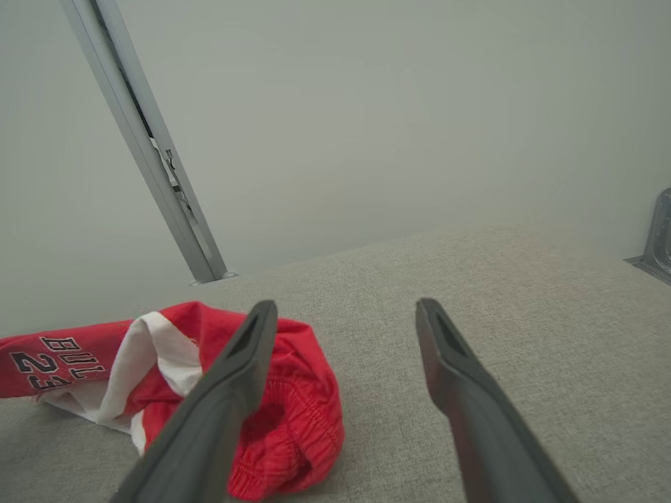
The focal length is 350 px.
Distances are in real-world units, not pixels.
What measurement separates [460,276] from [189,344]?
249 mm

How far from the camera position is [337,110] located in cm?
61.8

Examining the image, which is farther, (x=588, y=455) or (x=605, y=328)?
(x=605, y=328)

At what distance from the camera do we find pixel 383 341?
0.860 ft

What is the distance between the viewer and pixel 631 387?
0.621 ft

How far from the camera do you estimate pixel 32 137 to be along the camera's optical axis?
1.947 ft

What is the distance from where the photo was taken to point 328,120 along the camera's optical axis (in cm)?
62.4

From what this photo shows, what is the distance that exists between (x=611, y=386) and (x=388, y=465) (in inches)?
5.57

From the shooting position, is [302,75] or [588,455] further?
[302,75]

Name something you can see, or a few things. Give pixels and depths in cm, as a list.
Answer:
- garment (293, 419): 16.1 cm
- plain pale wall (384, 105): 61.7 cm

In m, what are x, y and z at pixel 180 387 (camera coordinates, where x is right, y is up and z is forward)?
(-0.083, -0.072, 0.178)

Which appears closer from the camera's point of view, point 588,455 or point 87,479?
point 588,455

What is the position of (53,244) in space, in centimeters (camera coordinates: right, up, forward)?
(-55.2, 1.3, 67.1)

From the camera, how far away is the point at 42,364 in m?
0.21

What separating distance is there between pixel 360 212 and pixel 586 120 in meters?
0.45

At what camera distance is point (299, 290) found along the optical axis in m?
0.36

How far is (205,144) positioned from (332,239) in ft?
0.96

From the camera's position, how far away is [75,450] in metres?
0.22
